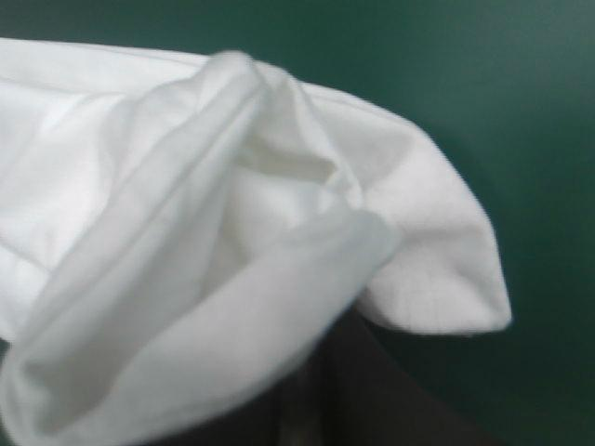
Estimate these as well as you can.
Query: Need depth of pixel 401,35 from the camera. Give it in cm.
Result: 12.4
Query: Which is nearer to the camera, would you say: pixel 453,142 or pixel 231,46?
Result: pixel 453,142
Query: From where this photo was taken, how far away is pixel 312,372 (cm)?
Result: 10.5
Query: Can you estimate how far pixel 453,142 is from pixel 401,35 (cm)?
Result: 3.2
